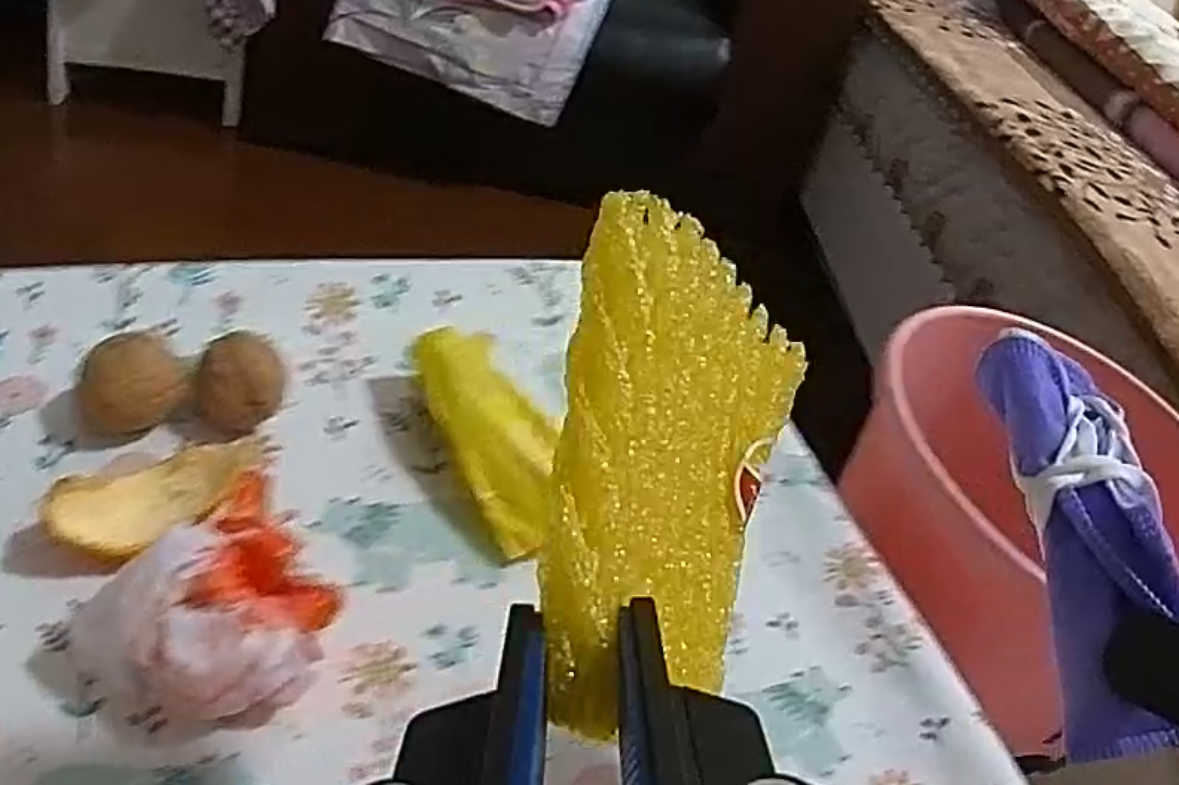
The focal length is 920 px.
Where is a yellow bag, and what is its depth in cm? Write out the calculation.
Location: (483, 458)
Opposite edges: (446, 465), (543, 409)
Apparent size = √((543 - 446)² + (465 - 409)²) = 112 px
Real size ≈ 3.9 cm
Distance = focal length × real size / apparent size = 920 × 3.9 / 112 = 32.0 cm
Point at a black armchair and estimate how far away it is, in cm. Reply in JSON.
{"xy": [648, 48], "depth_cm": 130.3}
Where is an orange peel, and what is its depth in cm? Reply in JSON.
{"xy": [141, 510], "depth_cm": 26.2}
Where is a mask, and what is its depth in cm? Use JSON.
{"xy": [1086, 525], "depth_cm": 16.9}
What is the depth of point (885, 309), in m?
1.159
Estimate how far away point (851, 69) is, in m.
1.339
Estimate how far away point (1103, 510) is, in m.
0.171
